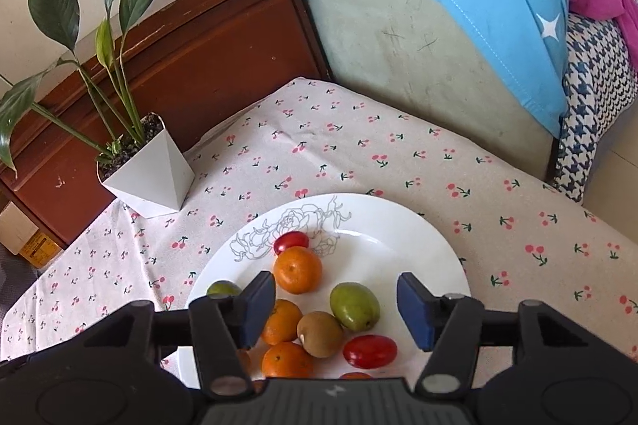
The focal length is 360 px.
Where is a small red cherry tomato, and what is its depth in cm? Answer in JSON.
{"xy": [367, 351], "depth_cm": 19.0}
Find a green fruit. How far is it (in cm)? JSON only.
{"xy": [353, 303], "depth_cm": 20.5}
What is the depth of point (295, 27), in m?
0.44
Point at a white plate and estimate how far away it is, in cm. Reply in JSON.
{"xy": [367, 240], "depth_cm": 26.0}
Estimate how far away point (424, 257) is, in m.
0.23
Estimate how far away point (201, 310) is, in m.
0.09
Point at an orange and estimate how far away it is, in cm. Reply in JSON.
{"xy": [297, 270], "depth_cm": 23.7}
